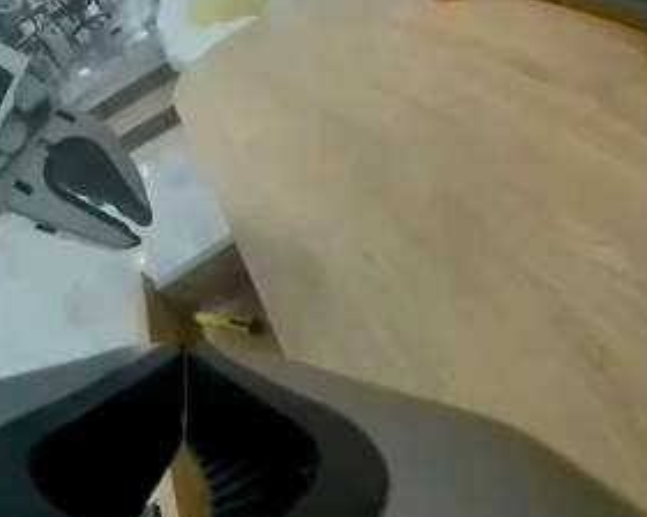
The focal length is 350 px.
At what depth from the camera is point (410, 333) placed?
0.796ft

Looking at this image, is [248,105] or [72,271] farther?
[72,271]

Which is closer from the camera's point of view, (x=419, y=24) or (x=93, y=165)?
(x=93, y=165)

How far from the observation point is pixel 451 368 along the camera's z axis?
8.87 inches

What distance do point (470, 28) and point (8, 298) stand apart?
66.38 inches

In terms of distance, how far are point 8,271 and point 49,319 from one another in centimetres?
52.6

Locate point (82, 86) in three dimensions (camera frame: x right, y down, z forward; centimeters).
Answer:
(-148.0, -107.5, 166.1)

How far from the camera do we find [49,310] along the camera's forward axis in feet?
3.285

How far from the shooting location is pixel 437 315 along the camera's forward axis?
0.245 m

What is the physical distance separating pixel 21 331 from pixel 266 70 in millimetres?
1241

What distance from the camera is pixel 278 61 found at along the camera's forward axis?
19.89 inches

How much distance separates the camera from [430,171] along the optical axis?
308mm

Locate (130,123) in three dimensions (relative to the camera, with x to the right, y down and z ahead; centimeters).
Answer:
(-88.3, -62.7, 138.3)

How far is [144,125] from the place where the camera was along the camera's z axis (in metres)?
1.366

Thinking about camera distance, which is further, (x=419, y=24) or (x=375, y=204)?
(x=419, y=24)

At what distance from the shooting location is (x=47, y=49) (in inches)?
84.75

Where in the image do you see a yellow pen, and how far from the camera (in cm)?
[232, 324], 40.4 cm

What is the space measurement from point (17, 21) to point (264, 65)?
11.394 feet
